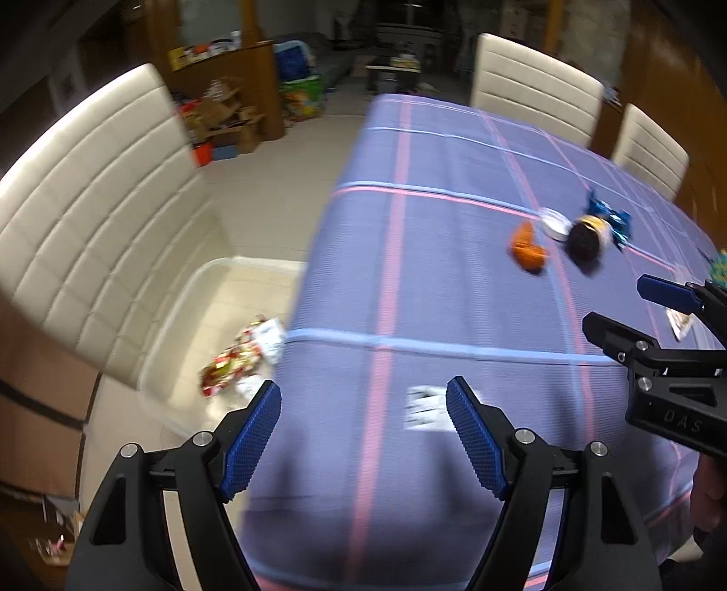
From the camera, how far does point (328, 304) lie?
193 millimetres

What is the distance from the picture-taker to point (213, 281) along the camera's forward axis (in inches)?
16.79

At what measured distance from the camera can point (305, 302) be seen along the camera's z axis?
0.200m

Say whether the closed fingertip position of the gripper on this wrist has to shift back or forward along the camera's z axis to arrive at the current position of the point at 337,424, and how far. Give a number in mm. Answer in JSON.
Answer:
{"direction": "forward", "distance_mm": 19}

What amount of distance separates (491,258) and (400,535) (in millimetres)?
216

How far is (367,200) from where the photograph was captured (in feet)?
0.830

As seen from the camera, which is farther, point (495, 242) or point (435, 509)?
point (495, 242)

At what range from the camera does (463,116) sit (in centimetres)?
40.5

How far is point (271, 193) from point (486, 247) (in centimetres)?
155.4

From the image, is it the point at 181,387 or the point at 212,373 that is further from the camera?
the point at 181,387

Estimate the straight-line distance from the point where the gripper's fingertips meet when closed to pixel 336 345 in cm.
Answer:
5.0

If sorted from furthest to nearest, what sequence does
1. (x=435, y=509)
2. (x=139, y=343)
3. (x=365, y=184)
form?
(x=139, y=343), (x=365, y=184), (x=435, y=509)

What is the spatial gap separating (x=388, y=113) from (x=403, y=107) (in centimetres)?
5.6

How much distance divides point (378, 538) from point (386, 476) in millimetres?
39

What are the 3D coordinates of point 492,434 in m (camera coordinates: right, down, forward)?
(0.040, 0.039, 0.074)

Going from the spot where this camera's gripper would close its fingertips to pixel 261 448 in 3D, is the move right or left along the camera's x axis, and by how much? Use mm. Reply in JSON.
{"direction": "left", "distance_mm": 37}

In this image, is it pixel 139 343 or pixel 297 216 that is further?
pixel 297 216

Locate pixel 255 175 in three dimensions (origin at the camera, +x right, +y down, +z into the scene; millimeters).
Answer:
(-724, -886, 1614)

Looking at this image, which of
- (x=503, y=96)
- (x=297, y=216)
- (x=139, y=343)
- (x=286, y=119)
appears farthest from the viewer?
(x=286, y=119)

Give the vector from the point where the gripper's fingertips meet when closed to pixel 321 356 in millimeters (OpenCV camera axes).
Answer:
(-26, -5, 42)

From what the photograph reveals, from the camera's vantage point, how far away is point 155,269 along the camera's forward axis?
375 mm

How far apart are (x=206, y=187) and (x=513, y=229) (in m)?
0.513

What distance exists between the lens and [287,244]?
4.175 feet

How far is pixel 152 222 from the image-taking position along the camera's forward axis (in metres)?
0.344

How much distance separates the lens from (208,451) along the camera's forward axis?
0.065 meters

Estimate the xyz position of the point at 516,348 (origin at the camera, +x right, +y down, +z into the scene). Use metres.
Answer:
(0.107, 0.028, 0.174)

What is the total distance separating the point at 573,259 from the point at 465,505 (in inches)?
9.68
